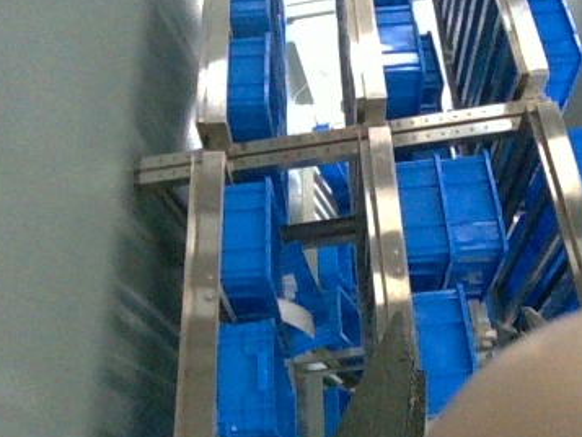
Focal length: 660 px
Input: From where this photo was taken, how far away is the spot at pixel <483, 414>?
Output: The distance between the lens and the spot at pixel <483, 414> is 8 cm.
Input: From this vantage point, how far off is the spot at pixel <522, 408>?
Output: From where the picture was taken, the spot at pixel <522, 408> is about 7 cm away.
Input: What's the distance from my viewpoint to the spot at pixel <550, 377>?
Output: The spot at pixel <550, 377> has a depth from the camera of 7 cm.
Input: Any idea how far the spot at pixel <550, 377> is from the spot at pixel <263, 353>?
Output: The distance from the spot at pixel <550, 377> to the spot at pixel <263, 353> is 190 cm.
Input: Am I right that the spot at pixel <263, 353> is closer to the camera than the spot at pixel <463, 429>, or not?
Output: no
